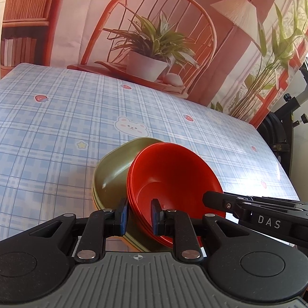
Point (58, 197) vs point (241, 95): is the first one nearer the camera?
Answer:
yep
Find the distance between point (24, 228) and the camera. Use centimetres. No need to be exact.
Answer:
14 centimeters from the camera.
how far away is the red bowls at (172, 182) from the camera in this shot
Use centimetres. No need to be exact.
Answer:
The camera is 21 centimeters from the red bowls at (172, 182).
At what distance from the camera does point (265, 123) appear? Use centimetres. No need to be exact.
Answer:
93 centimeters from the camera.
